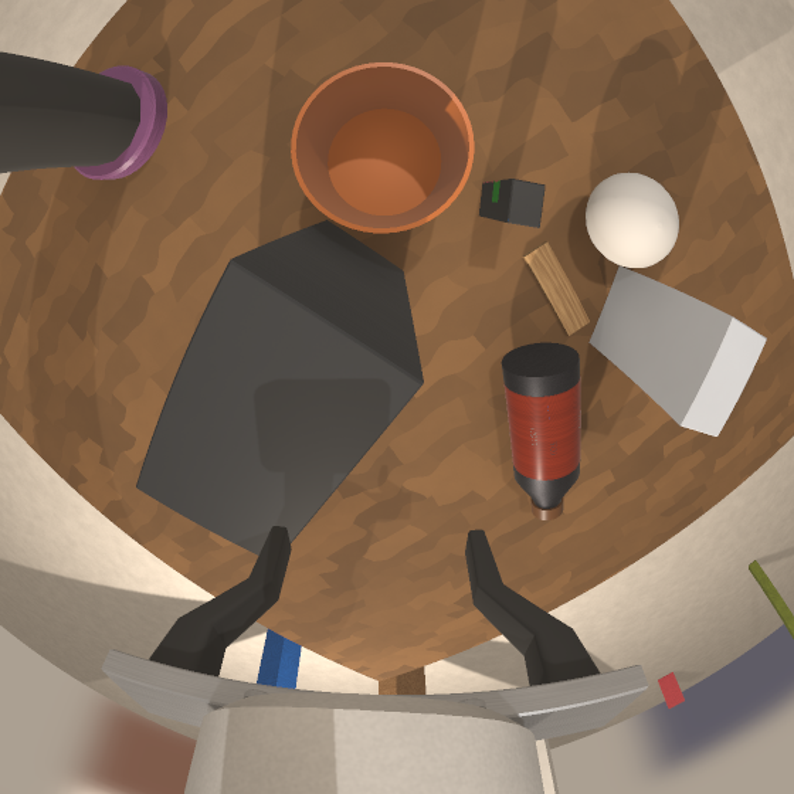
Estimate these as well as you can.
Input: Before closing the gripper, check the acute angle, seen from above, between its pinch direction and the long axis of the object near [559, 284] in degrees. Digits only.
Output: 53
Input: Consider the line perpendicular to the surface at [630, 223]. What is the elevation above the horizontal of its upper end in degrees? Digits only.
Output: 55
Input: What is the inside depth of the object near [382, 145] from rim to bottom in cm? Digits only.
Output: 9
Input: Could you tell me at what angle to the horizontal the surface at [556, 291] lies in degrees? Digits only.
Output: 1
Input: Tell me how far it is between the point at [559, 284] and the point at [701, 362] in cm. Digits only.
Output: 13
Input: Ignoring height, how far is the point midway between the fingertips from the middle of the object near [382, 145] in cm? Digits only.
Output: 11
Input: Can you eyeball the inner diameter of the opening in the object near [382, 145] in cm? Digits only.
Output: 8
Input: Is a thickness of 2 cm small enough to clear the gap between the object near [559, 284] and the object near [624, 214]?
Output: yes
